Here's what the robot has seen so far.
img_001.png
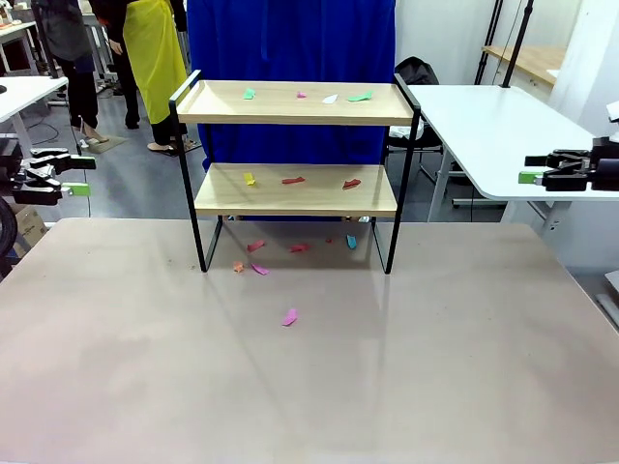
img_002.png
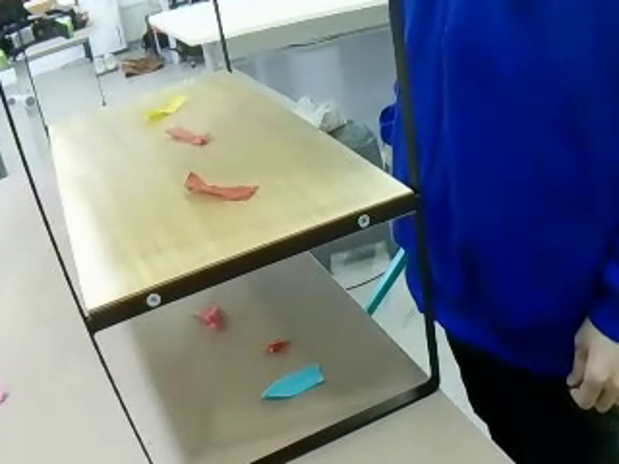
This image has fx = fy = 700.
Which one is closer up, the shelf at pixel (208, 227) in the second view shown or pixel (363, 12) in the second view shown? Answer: That would be the shelf at pixel (208, 227) in the second view shown.
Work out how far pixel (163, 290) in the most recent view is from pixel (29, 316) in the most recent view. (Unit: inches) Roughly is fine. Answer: Somewhere around 15 inches.
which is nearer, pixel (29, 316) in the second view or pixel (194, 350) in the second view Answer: Closer: pixel (194, 350) in the second view
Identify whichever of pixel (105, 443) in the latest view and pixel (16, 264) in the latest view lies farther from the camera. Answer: That would be pixel (16, 264) in the latest view.
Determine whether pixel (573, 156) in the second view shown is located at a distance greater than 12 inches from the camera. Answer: yes
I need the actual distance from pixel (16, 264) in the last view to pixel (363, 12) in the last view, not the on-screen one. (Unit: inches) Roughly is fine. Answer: About 53 inches, straight-line.
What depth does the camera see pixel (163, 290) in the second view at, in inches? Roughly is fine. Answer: I'd estimate 15 inches.
